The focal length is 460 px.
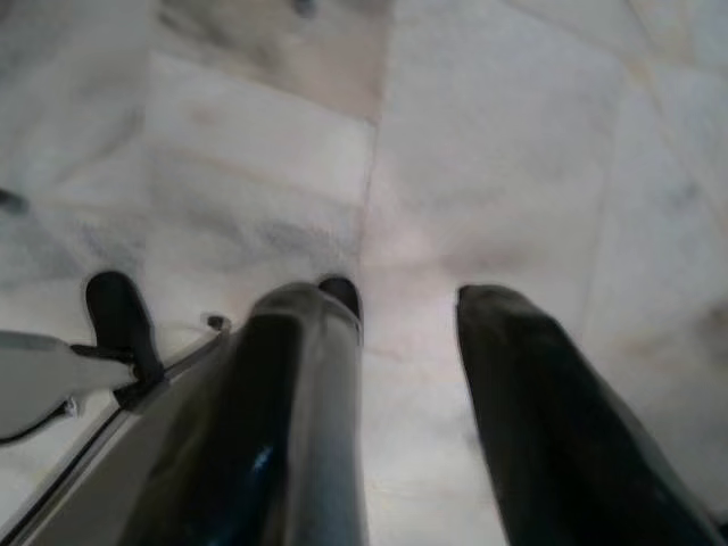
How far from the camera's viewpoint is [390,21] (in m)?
0.587

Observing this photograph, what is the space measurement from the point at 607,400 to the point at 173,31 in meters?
0.673

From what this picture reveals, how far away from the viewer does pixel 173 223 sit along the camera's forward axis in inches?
23.40

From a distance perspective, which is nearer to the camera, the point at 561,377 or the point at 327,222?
the point at 561,377

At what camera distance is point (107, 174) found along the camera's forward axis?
1.936ft

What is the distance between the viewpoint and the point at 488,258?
60.6 centimetres

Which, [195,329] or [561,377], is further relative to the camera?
[195,329]

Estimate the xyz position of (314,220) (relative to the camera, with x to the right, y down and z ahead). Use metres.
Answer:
(-0.064, -0.064, 0.596)

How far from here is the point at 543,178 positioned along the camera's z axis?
1.977ft

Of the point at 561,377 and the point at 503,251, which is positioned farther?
the point at 503,251

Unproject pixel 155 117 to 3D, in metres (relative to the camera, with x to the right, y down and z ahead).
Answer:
(-0.268, -0.195, 0.588)

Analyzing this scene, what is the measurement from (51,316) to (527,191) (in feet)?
2.115

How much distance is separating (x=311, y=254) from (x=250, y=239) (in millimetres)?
81

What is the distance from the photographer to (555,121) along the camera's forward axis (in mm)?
600

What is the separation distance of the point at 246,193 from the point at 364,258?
0.574 feet

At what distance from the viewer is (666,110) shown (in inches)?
23.77

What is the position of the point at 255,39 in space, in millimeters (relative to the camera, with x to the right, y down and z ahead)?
(-139, -295, 584)

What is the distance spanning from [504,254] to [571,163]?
0.150 m

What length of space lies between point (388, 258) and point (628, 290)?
1.078ft

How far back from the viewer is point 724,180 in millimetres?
612

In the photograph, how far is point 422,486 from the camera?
2.030 ft
